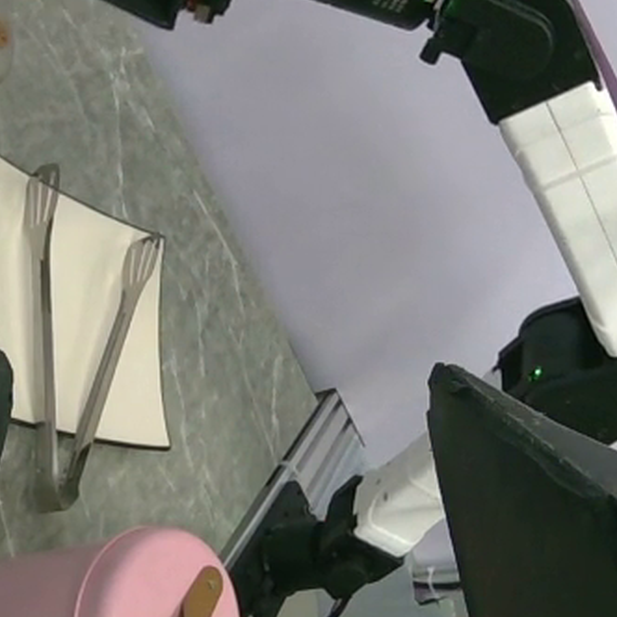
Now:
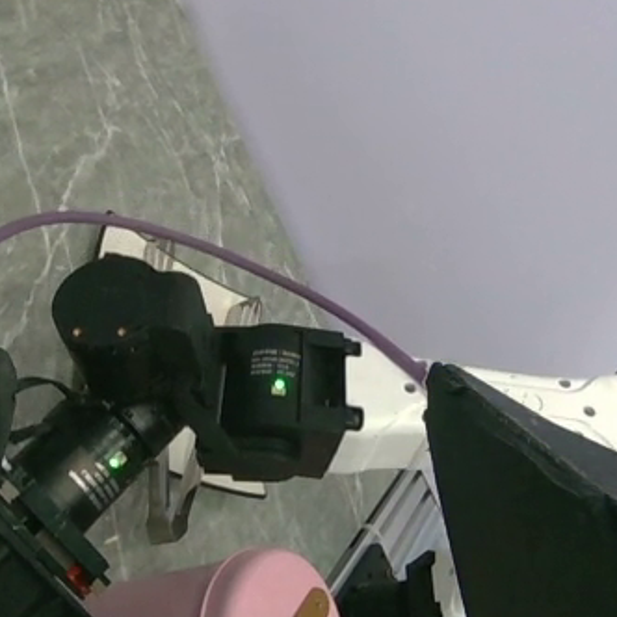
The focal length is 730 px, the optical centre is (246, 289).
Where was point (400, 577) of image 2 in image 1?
[318, 513]
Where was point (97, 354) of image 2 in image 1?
moved
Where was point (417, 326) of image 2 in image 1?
[336, 254]
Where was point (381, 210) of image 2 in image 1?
[298, 132]
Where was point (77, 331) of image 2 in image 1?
moved
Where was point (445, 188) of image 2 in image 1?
[364, 108]
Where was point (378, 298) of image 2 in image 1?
[295, 225]
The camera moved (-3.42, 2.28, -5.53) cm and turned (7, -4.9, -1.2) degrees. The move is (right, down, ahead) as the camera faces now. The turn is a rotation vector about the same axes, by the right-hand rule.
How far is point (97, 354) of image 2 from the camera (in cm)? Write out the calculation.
Match in image 1: it moved, so can't triangulate
Depth by eye ≈ 34.2 cm
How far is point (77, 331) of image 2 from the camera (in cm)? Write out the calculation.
Match in image 1: it moved, so can't triangulate
Depth by eye ≈ 33.9 cm
